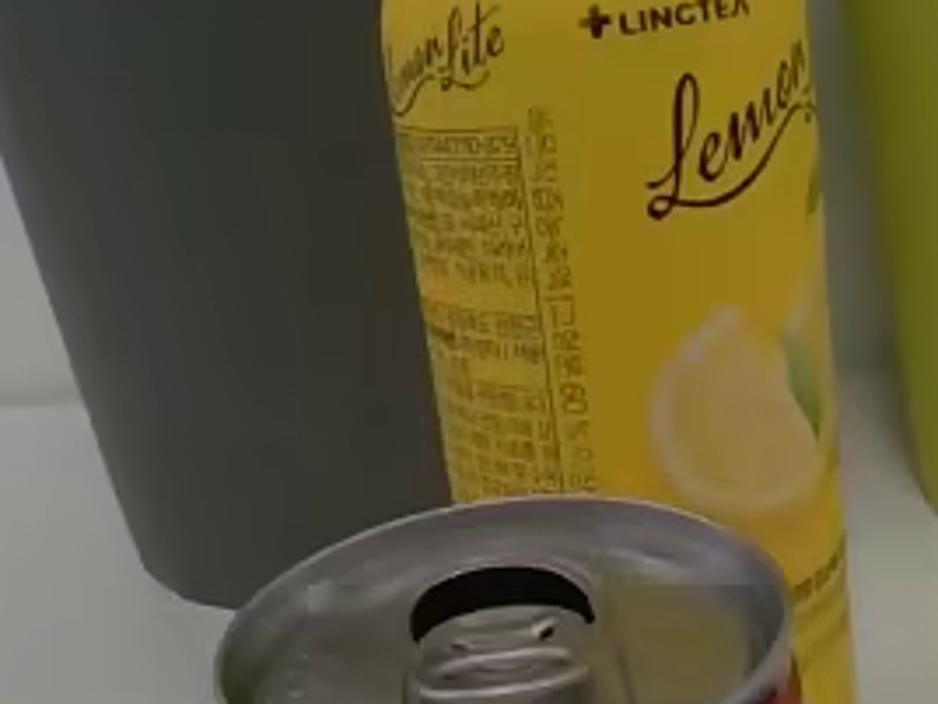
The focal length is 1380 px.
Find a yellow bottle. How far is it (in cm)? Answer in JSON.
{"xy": [600, 85], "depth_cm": 17.7}
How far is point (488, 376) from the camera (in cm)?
20.0
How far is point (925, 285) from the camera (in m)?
0.332
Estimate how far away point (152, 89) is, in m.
0.306
